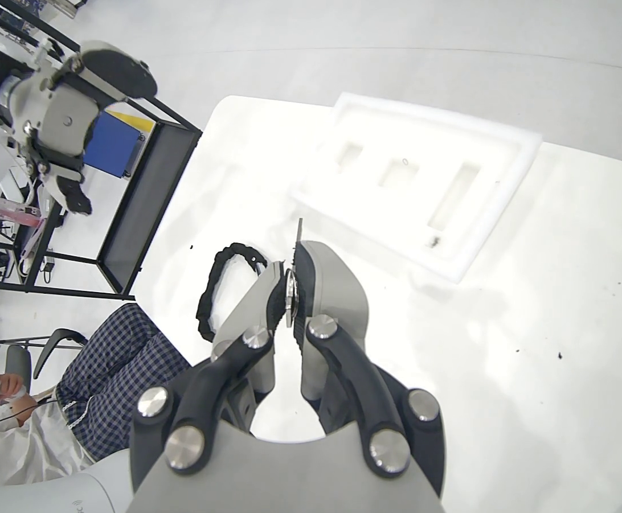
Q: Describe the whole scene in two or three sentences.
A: A grey and black gripper pinches a thin metallic object above a white table. A white tray with recessed slots and a black segmented loop lie on the table. To the left are another robotic arm, a black rack and a seated person in dark checked bottoms.
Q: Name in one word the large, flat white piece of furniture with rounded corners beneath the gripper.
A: Table
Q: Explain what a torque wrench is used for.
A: A torque wrench is used to tighten a bolt or nut to a specific torque.
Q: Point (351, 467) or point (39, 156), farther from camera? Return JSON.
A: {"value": "point (39, 156)"}
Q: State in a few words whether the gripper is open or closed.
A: Nearly closed, pinching something thin
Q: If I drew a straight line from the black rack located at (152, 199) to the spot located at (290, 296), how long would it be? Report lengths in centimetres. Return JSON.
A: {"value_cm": 123.2}
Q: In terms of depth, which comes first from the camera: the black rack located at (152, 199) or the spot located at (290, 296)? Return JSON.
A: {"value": "spot located at (290, 296)"}
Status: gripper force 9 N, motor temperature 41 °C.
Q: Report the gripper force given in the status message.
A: The gripper force is 9 N.
